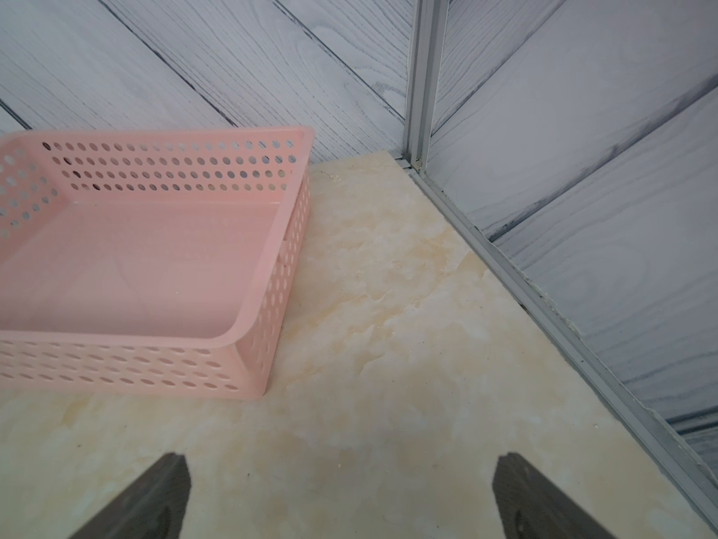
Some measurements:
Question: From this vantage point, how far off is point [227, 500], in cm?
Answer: About 16.8 cm

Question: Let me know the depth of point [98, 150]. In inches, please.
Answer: About 12.4 in

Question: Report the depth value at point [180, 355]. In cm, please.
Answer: About 15.5 cm

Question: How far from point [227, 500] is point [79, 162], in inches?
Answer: About 14.3 in

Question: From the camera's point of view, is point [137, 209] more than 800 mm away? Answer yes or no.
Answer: No

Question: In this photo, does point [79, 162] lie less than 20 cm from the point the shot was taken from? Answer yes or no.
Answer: No

